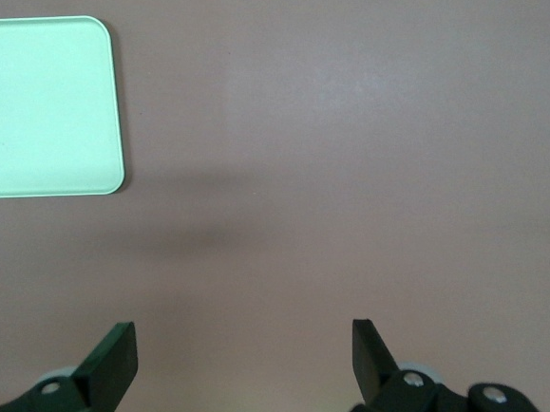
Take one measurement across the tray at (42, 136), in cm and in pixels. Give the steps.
Real size ≈ 26.8 cm
Edges: (38, 18), (44, 195)
Size in the image = sqrt((44 - 38)^2 + (195 - 18)^2) = 177 px
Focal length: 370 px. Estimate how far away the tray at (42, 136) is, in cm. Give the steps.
Distance from the camera = focal length * real size / size in the image = 370 * 26.8 / 177 = 56.0 cm
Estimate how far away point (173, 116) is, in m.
0.564
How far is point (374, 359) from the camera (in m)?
0.117
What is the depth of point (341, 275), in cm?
60.5
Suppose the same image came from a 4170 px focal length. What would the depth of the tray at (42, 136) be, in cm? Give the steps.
Distance from the camera = focal length * real size / size in the image = 4170 * 26.8 / 177 = 631.4 cm
